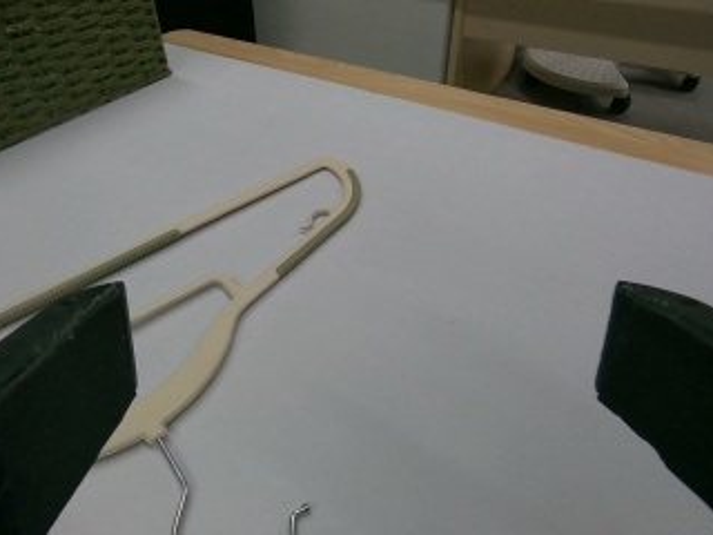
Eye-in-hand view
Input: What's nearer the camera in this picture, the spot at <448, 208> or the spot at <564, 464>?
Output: The spot at <564, 464>.
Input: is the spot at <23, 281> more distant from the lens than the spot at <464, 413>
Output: Yes.
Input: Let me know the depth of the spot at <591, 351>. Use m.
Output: Approximately 0.245 m.
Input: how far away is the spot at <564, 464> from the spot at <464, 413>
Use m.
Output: Approximately 0.043 m.
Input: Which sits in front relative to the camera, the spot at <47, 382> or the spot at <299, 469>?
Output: The spot at <47, 382>.
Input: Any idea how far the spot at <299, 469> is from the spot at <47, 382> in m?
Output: Approximately 0.153 m.
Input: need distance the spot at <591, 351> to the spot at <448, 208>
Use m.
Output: Approximately 0.129 m.
